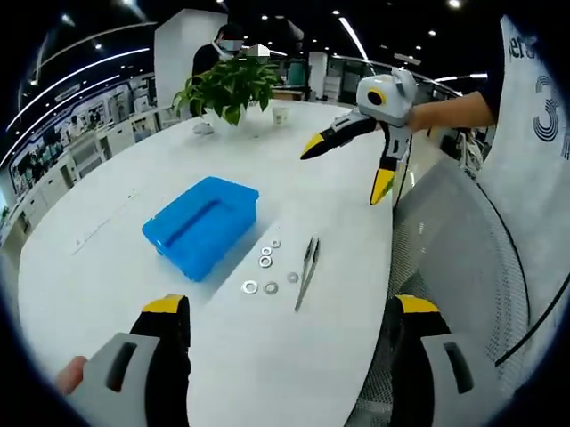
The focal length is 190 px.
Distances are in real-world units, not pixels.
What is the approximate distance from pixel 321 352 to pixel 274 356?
0.052m

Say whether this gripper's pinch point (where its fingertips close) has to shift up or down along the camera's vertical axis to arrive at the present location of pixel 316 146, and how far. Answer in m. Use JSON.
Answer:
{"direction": "up", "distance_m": 0.164}

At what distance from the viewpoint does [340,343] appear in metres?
0.171

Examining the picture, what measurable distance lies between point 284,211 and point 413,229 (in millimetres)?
247

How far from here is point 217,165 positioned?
483mm

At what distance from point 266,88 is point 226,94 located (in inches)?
5.45

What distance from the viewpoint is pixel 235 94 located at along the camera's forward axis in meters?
0.520

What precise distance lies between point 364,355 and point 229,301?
0.178m

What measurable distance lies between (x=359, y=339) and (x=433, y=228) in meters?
0.215

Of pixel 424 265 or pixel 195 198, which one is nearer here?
pixel 424 265

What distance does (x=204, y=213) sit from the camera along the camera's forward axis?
328 mm

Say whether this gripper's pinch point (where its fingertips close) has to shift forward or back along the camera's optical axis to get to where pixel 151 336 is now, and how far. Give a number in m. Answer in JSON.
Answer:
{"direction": "back", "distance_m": 0.063}

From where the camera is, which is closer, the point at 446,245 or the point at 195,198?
the point at 446,245

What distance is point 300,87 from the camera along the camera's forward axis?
60.13 inches

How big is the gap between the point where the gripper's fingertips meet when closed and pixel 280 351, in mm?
105

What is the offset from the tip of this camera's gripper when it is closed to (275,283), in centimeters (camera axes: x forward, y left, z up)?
(11.7, 2.0, -3.2)

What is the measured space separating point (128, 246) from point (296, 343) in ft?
1.070

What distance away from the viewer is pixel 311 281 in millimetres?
236

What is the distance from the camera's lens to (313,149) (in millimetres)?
278

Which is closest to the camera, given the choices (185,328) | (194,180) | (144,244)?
(185,328)

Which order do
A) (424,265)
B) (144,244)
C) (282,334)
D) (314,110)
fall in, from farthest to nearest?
(314,110) → (144,244) → (424,265) → (282,334)

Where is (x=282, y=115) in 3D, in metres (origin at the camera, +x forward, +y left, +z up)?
(0.755, 0.023, 0.441)

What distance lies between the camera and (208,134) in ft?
2.311

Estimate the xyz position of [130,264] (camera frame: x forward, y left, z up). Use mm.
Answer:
(225, 266, -86)

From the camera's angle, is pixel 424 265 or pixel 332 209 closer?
pixel 424 265

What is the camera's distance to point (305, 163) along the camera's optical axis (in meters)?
0.498

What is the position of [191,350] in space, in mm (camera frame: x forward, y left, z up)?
(152, 111, -157)
